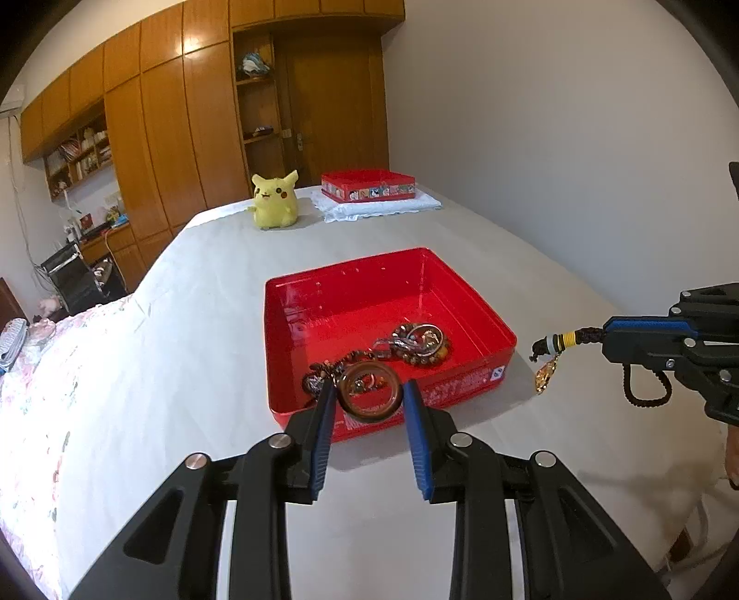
Point [550, 169] or point [185, 326], which one's closer? Format: JSON -> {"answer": "point [185, 326]"}
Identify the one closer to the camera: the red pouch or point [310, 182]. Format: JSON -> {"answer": null}
Find a yellow plush toy. Give the pixel, then the depth in cm. Format: JSON -> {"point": [275, 201], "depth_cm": 66.5}
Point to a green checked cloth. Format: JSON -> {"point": null}
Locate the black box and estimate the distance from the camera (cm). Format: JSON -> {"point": null, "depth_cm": null}
